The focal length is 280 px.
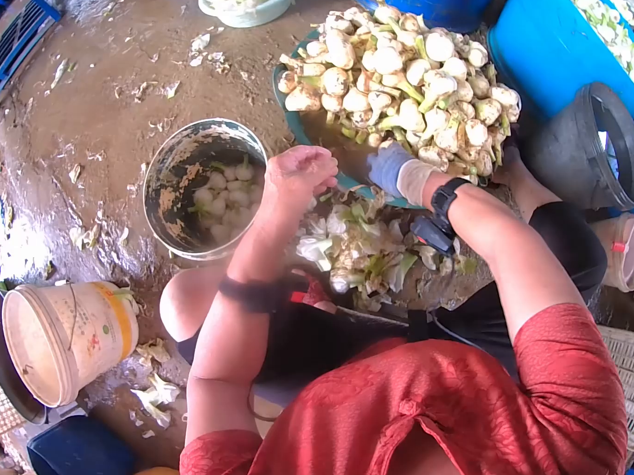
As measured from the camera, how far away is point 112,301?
1.936ft

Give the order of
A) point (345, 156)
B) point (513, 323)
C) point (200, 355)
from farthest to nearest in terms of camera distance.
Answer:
point (345, 156), point (200, 355), point (513, 323)

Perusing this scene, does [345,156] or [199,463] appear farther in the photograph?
[345,156]

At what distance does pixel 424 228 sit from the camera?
372mm

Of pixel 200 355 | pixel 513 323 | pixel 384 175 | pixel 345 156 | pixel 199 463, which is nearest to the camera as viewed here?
pixel 199 463

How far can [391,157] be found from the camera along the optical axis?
18.39 inches

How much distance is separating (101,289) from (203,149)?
0.462m

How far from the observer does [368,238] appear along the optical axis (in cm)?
62.7

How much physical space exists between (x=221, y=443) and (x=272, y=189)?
26.4 centimetres

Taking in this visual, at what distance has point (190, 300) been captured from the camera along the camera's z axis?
0.329 metres

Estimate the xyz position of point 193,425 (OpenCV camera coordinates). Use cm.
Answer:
(-12.6, 19.6, 22.7)

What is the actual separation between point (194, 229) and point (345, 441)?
1.824ft

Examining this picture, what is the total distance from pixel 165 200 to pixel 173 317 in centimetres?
29.4

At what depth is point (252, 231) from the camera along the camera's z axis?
0.974ft

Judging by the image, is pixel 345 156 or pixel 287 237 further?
pixel 345 156

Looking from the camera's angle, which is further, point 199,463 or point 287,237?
point 287,237

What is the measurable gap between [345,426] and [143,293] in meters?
0.700

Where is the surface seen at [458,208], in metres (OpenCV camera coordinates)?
(0.179, -0.037, 0.327)

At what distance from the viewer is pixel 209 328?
290mm

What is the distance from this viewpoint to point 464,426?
167mm

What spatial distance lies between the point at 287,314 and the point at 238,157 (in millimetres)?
402

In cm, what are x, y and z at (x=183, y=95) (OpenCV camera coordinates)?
(-40.6, -44.1, 72.4)

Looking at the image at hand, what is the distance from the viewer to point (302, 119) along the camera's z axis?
55.9 cm
